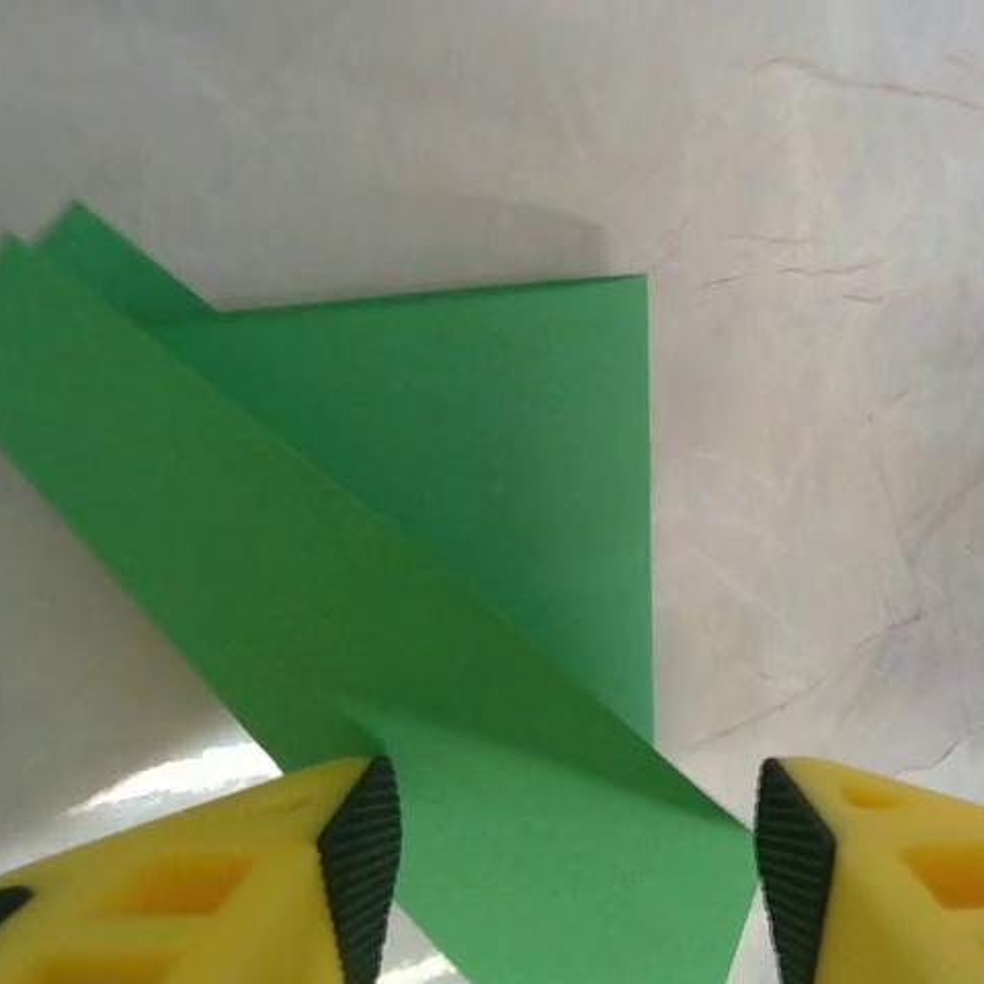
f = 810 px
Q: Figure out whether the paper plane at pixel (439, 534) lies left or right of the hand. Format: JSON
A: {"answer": "left"}
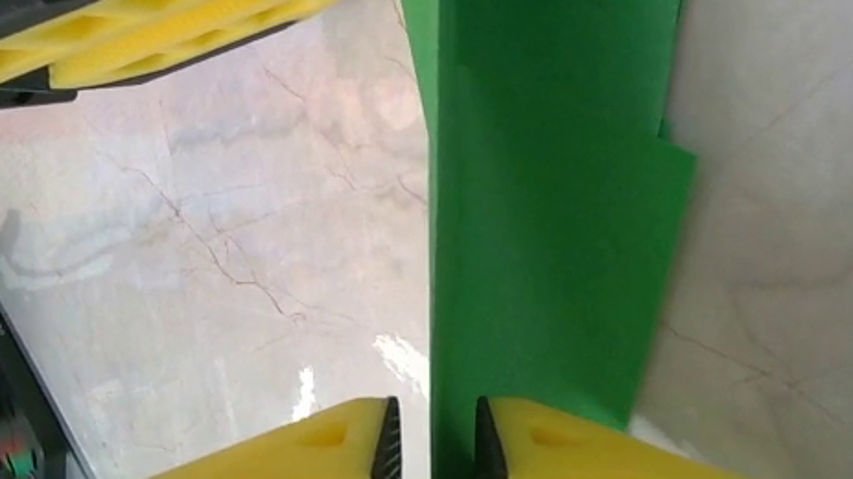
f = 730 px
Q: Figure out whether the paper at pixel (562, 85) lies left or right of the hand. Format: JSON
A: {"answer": "right"}
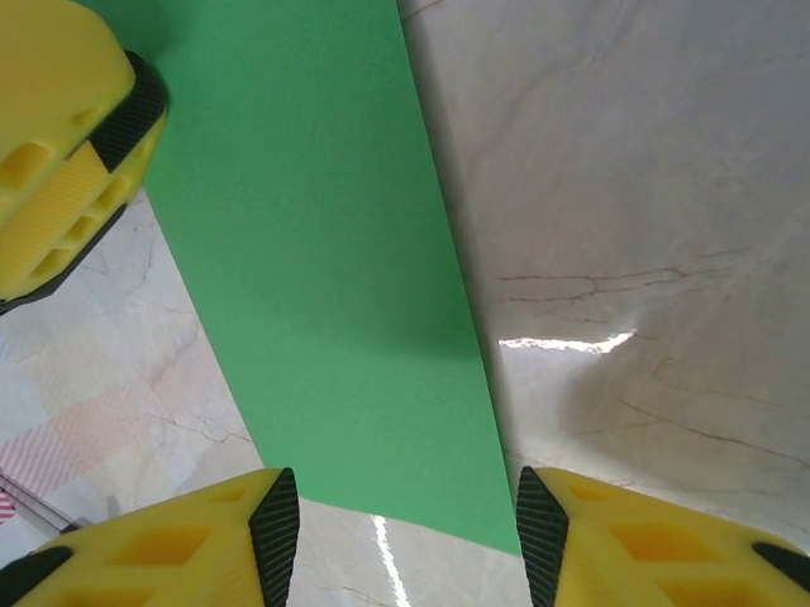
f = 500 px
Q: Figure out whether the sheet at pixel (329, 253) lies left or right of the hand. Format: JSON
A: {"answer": "left"}
